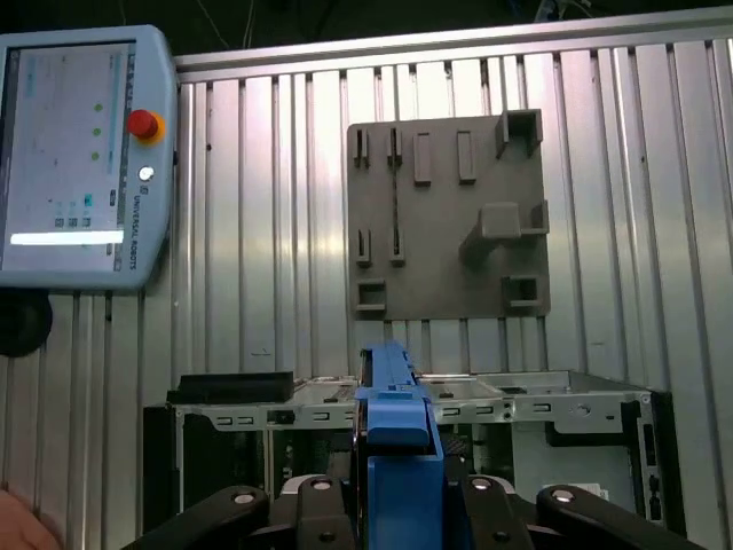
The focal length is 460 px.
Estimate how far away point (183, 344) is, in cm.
50.7
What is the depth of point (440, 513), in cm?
12.4
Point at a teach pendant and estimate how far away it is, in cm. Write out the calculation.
Position in the image: (81, 159)
Opposite edges: (88, 29), (88, 289)
Span in the image = 289 − 29 = 260 px
Physical span ≈ 29.9 cm
Depth = focal length × physical span ÷ span in the image = 460 × 29.9 ÷ 260 = 52.9 cm
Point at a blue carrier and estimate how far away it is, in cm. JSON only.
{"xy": [396, 424], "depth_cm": 12.7}
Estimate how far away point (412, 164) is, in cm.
49.5
